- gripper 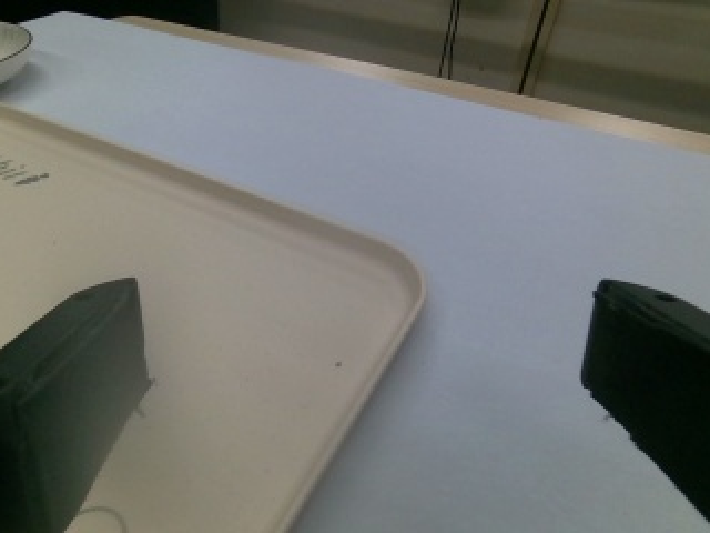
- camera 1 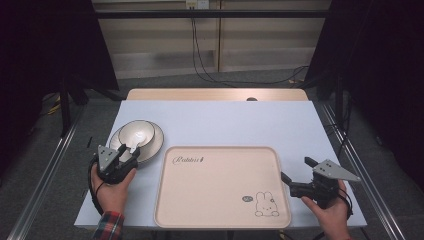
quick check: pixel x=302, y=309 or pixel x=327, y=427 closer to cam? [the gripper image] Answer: Pixel x=327, y=427
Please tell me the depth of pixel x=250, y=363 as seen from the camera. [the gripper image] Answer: 19.2 centimeters
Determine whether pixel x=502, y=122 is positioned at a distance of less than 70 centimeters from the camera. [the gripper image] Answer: Yep
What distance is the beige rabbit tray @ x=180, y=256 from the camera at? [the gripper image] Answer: 23.7 centimeters
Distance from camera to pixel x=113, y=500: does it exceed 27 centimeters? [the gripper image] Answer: Nope
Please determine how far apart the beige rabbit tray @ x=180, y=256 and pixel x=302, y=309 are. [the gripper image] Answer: 7.2 centimeters
